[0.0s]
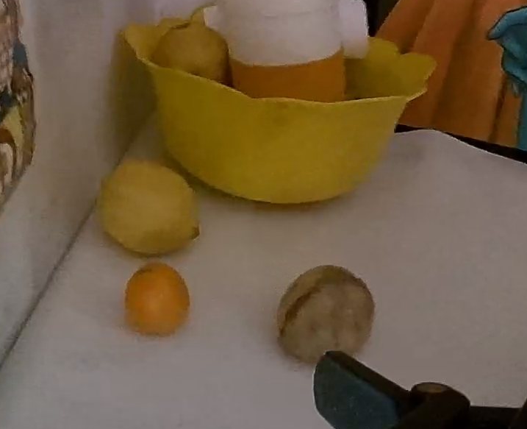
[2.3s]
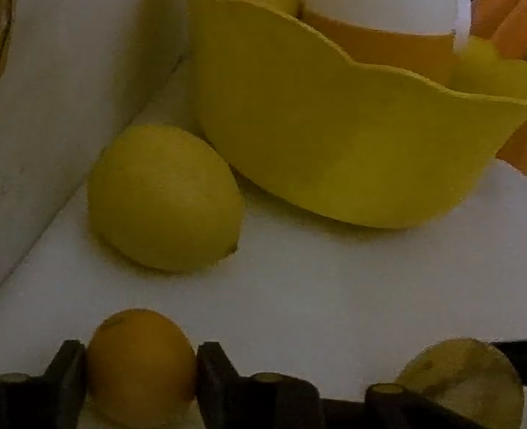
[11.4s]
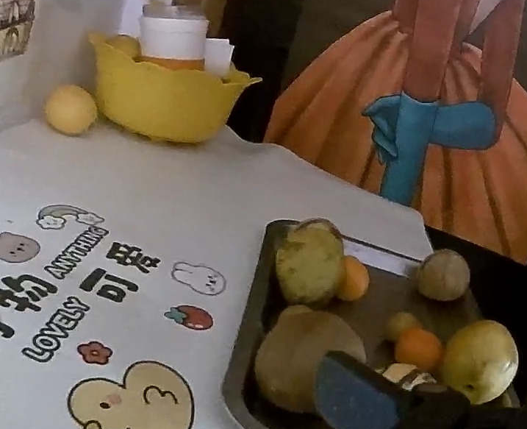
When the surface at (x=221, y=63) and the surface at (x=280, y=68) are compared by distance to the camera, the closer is the surface at (x=221, y=63).
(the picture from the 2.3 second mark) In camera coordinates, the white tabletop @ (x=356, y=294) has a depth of 241 mm.
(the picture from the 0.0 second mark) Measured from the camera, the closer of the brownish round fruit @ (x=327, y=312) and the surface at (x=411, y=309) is the brownish round fruit @ (x=327, y=312).
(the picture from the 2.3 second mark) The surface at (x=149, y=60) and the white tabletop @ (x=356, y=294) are 167 mm apart.
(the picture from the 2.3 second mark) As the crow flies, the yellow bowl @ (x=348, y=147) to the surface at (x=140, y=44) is 117 mm.
